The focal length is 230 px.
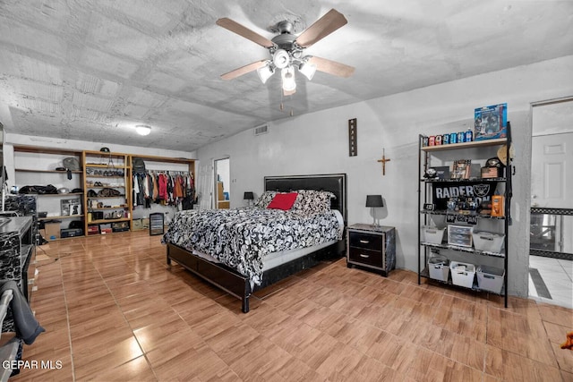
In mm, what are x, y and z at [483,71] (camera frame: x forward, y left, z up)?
(2615, -2209, 1342)

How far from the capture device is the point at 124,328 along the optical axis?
197 centimetres

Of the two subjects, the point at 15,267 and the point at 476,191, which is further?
the point at 476,191

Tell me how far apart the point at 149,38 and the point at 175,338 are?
2.54 m

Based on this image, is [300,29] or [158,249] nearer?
[300,29]

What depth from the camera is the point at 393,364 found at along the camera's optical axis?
5.16 ft

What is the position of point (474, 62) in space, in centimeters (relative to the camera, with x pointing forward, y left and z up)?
(243, -196, 134)

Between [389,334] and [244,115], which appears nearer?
[389,334]

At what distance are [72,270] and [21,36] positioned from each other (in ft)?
9.37

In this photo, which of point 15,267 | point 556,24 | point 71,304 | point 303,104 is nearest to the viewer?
point 15,267

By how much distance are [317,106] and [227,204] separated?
4226mm

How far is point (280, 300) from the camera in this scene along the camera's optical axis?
8.07 feet

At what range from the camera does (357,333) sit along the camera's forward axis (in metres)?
1.91

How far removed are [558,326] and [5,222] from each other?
4762 millimetres

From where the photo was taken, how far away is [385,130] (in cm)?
345

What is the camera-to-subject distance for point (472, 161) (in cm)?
278

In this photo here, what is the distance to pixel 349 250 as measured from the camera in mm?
3338

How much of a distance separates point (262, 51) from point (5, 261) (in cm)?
249

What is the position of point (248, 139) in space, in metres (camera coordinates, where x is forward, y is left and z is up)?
(5.48, 0.89, 1.22)

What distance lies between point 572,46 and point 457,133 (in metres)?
1.08

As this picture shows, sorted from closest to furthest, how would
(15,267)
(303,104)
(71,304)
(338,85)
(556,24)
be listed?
(15,267), (556,24), (71,304), (338,85), (303,104)

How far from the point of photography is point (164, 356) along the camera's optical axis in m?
1.66

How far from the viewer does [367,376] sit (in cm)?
147
